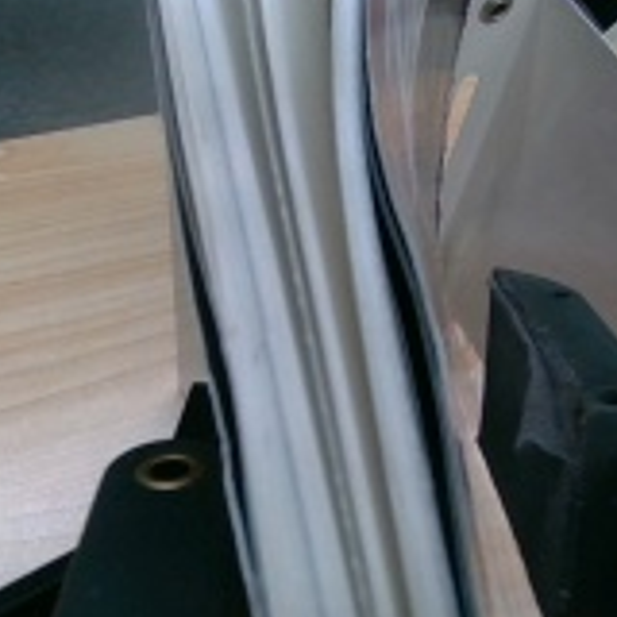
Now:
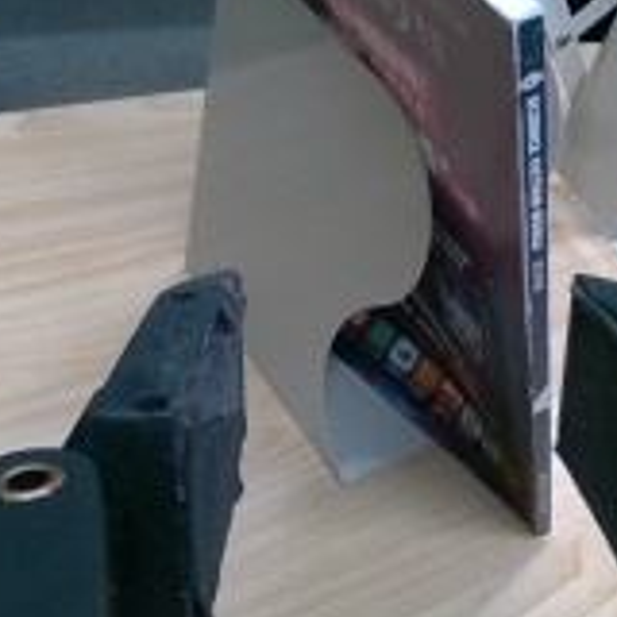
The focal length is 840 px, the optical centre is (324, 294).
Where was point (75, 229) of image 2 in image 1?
[41, 327]
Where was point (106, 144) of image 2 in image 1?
[99, 190]
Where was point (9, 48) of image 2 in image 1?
out of view
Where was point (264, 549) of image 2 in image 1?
out of view
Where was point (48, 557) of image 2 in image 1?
on the gripper
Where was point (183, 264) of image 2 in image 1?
[177, 382]
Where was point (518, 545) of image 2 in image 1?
out of view
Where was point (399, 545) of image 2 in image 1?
out of view
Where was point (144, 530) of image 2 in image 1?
on the gripper
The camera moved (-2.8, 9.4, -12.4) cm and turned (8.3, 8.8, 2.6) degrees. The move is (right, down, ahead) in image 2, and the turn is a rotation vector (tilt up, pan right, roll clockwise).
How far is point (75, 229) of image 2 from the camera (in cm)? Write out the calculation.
Same point in image 1: (41, 327)
Lens distortion: small
Corrected for the turn = (41, 327) rotated by (-8.3, -8.8, -2.6) degrees = (-114, 474)
Disparity in y = 474 - 229 = 245 px
Pixels from centre = 474 - 294 = 180 px
Depth = (focal length * move down - pixels from centre * move ahead) / disparity = (840 * 9.4 - 180 * (-12.4)) / 245 = (7896 - (-2232)) / 245 = 10128 / 245 = 41.3 cm
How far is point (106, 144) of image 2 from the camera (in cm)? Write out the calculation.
Same point in image 1: (99, 190)
Lens distortion: small
Corrected for the turn = (99, 190) rotated by (-8.3, -8.8, -2.6) degrees = (-46, 324)
Disparity in y = 324 - 144 = 180 px
Pixels from centre = 324 - 294 = 30 px
Depth = (focal length * move down - pixels from centre * move ahead) / disparity = (840 * 9.4 - 30 * (-12.4)) / 180 = (7896 - (-372)) / 180 = 8268 / 180 = 45.9 cm
